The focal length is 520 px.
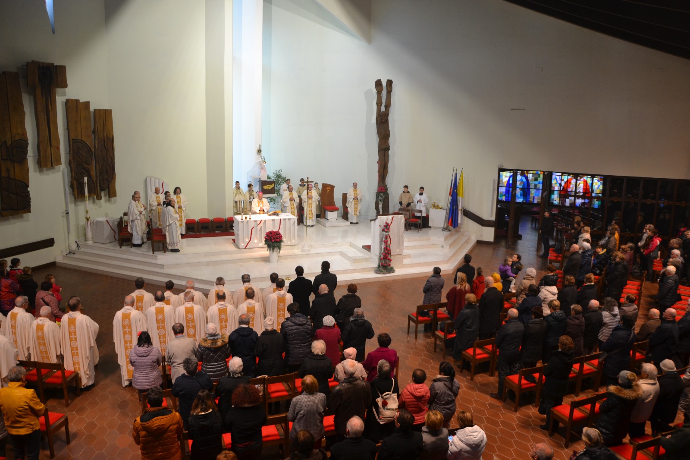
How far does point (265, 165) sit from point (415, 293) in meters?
7.19

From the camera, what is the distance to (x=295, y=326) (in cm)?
647

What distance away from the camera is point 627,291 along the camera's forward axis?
34.2 feet

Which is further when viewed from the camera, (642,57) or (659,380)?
(642,57)

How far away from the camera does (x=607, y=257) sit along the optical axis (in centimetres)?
1058

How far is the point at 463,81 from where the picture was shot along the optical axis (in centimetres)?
1659

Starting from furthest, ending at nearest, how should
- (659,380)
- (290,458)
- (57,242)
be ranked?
(57,242)
(659,380)
(290,458)

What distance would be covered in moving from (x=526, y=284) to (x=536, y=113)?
8828 mm

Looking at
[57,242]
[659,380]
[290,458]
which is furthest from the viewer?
[57,242]

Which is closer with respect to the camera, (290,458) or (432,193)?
(290,458)

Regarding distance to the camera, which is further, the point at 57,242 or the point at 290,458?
the point at 57,242

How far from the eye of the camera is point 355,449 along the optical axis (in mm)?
4219

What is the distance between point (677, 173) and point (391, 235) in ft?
26.1

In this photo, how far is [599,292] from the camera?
10.1 metres

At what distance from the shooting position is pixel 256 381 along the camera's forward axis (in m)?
5.87

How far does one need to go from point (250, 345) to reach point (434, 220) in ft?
37.5

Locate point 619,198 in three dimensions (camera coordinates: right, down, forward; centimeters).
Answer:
(761, -88, 1437)

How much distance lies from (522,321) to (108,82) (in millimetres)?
12595

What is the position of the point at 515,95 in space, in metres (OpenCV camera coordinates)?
(5.21, -4.09, 15.79)

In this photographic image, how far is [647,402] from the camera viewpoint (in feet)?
17.7

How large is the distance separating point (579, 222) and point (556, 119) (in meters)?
4.16

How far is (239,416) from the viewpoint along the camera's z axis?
465 cm

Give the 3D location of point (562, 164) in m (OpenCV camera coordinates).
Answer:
(6.43, -1.94, 15.30)
